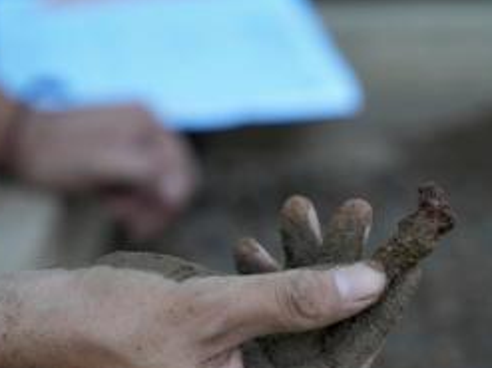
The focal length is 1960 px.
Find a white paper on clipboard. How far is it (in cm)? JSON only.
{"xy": [166, 44], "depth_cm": 146.2}
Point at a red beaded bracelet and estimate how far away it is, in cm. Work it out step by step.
Location: (10, 140)
Edges: (0, 174), (20, 102)
Span in pixels = sqrt((20 - 0)^2 + (174 - 102)^2) = 75 px
True span ≈ 4.9 cm
Distance = focal length * true span / span in pixels = 1960 * 4.9 / 75 = 128.1 cm
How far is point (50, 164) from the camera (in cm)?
127.6
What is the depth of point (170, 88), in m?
1.409
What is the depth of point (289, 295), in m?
0.822
